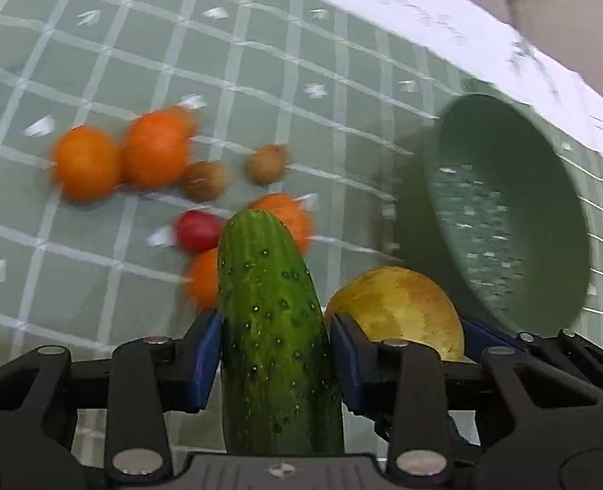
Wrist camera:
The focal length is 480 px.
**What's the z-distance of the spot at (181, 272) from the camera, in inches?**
~11.2 inches

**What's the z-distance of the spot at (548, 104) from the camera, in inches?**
~22.5 inches

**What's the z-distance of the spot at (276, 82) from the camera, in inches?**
~14.2 inches

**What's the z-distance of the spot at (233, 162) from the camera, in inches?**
~12.7 inches

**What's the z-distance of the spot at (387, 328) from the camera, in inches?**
~7.1 inches

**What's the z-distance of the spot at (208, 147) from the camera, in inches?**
~12.5 inches

